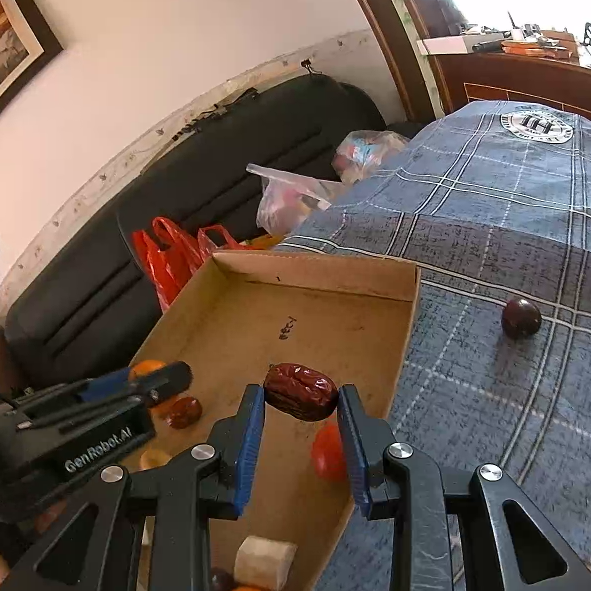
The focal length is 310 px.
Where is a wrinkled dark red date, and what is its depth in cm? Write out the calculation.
Location: (297, 390)
Edge pixels: (291, 415), (310, 368)
Size in pixels = sqrt((310 - 291)^2 + (415 - 368)^2) = 51 px
True size ≈ 2.1 cm
Depth = focal length * true size / size in pixels = 310 * 2.1 / 51 = 12.8 cm
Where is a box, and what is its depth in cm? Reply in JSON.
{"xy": [339, 316], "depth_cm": 23.6}
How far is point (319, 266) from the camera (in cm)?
24.3
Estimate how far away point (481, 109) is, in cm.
37.6
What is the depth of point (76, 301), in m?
0.95
